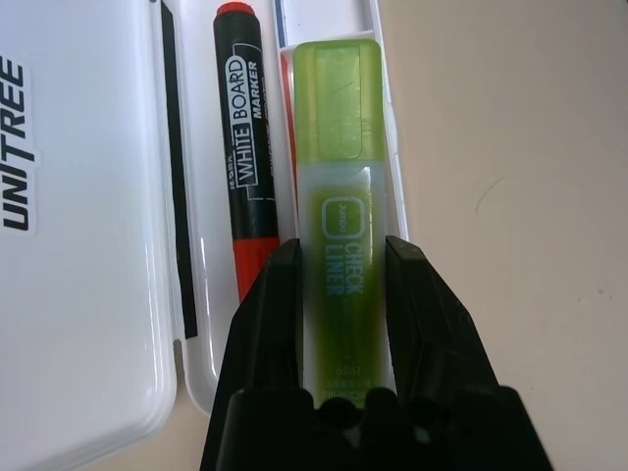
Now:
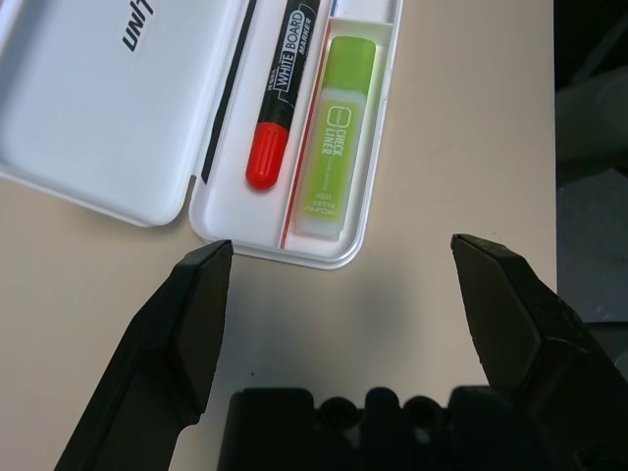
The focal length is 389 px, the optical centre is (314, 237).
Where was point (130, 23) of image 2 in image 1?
[6, 192]
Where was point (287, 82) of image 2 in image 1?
[252, 171]
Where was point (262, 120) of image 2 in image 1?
[238, 235]
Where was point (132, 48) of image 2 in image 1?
[25, 226]
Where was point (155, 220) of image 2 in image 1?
[146, 421]
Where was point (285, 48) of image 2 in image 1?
[233, 121]
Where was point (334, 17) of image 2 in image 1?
[286, 46]
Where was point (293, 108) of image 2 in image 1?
[274, 200]
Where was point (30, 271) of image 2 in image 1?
out of view
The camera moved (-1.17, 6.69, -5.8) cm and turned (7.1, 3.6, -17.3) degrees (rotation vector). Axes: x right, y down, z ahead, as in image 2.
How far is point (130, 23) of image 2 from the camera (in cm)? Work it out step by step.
Match in image 1: (6, 192)
Lens distortion: small
Without the rotation = (6, 192) rotated by (-7.1, -3.6, 17.3) degrees = (-7, 143)
Shift in x = -7 − 130 = -137 px
Pixels from centre = -7 − 314 = -321 px
Depth = (focal length × move right − pixels from centre × move ahead) ÷ shift = (389 × (-1.17) − (-321) × (-5.8)) ÷ (-137) = (-455.13 − 1861.8) ÷ (-137) = -2316.93 ÷ (-137) = 16.9 cm
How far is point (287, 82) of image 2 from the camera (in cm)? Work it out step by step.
Match in image 1: (252, 171)
Lens distortion: small
Without the rotation = (252, 171) rotated by (-7.1, -3.6, 17.3) degrees = (243, 200)
Shift in y = 200 − 82 = 118 px
Pixels from centre = 200 − 237 = -37 px
Depth = (focal length × move down − pixels from centre × move ahead) ÷ shift = (389 × 6.69 − (-37) × (-5.8)) ÷ 118 = (2602.41 − 214.6) ÷ 118 = 2387.81 ÷ 118 = 20.2 cm
